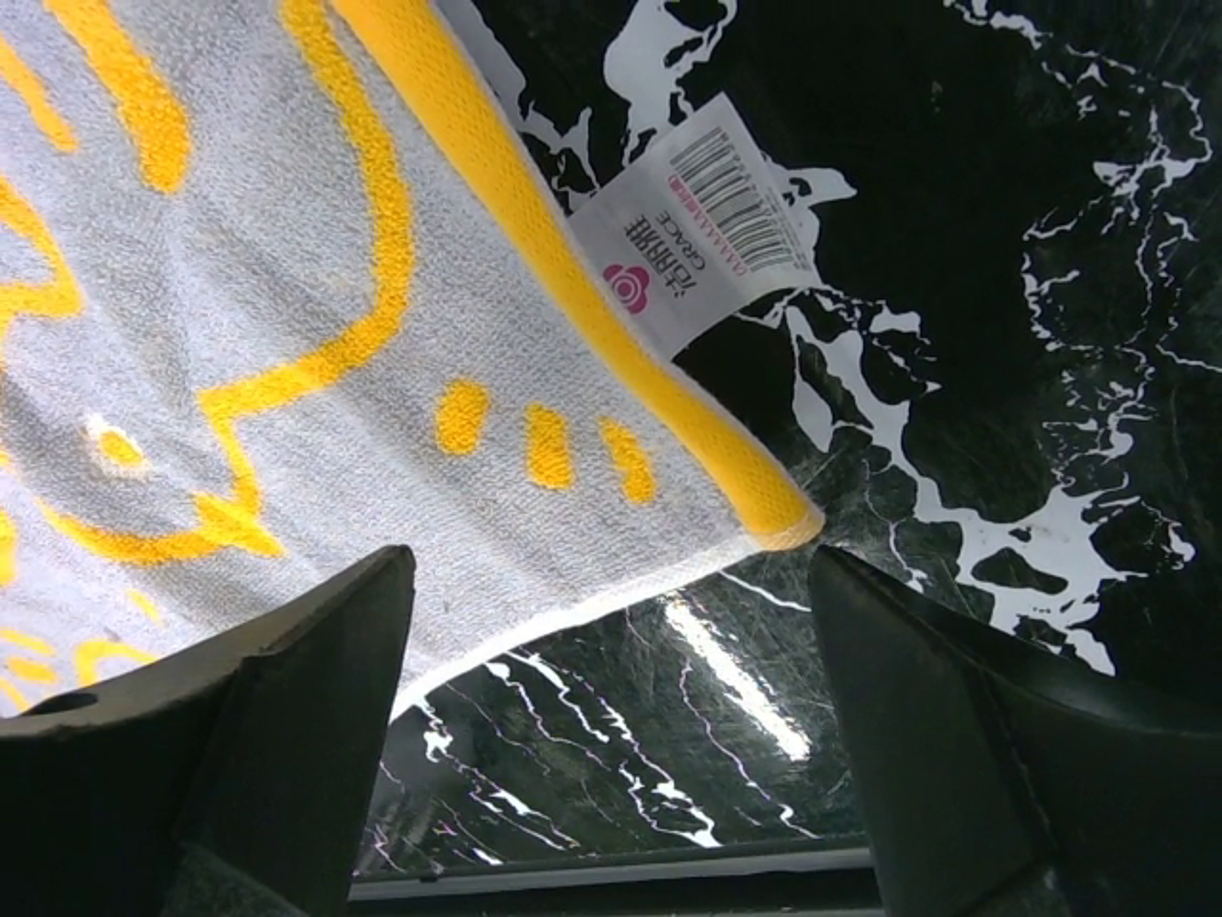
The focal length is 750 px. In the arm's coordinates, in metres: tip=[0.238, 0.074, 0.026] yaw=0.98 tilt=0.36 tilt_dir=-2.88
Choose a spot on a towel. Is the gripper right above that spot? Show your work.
Towel: pixel (312, 333)
Where the gripper would land: (627, 522)
Offset right in the picture: about -0.066 m
Offset up in the picture: about 0.037 m
Picture right, in the arm's axes = (cos(yaw), sin(yaw)) = (cos(0.98), sin(0.98)) = (0.557, 0.830)
Picture up, in the arm's axes = (-sin(yaw), cos(yaw)) = (-0.830, 0.557)
Move = offset right * picture right + offset up * picture up = -0.066 * (0.557, 0.830) + 0.037 * (-0.830, 0.557) = (-0.067, -0.034) m
Target = tip + move = (0.238, 0.074) + (-0.067, -0.034) = (0.171, 0.040) m
Length of the move = sqrt((-0.067)^2 + (-0.034)^2) = 0.075 m
Lined up (within 0.02 m)? 0.075 >= 0.02, so no
